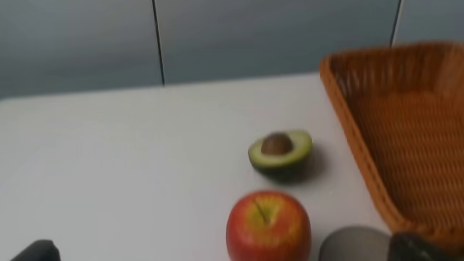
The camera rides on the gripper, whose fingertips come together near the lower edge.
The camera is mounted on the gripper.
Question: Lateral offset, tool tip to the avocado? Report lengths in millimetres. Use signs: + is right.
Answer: 79

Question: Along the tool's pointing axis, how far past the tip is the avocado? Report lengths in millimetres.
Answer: 386

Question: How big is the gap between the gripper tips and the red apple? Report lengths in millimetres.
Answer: 315

